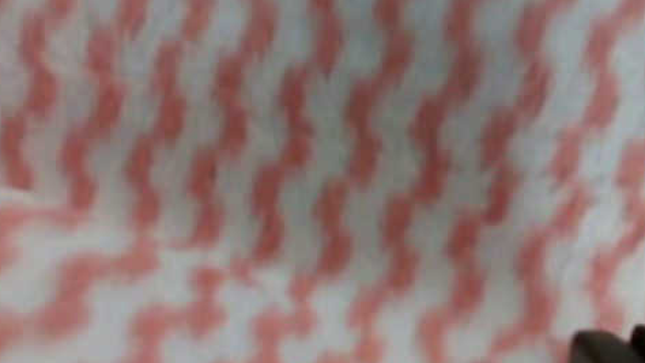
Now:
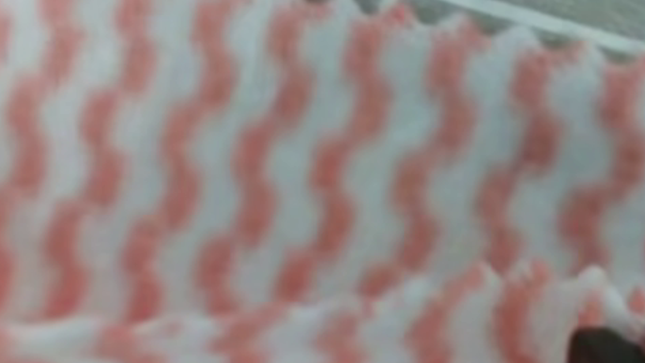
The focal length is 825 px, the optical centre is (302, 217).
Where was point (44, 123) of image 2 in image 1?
out of view
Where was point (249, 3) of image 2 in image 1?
out of view
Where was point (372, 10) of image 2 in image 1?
out of view
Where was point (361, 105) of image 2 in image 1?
out of view
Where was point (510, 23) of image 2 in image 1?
out of view
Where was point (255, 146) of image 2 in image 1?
out of view
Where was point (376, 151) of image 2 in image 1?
out of view
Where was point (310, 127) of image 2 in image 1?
out of view
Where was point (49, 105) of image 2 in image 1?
out of view
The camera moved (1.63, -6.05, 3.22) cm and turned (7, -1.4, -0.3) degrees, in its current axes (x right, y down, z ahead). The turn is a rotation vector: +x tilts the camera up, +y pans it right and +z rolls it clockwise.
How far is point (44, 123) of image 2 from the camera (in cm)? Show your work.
Same point in image 1: out of view, so can't triangulate
Estimated depth ~ 15.9 cm
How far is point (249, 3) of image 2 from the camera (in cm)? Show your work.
Same point in image 1: out of view, so can't triangulate
Estimated depth ~ 15.7 cm
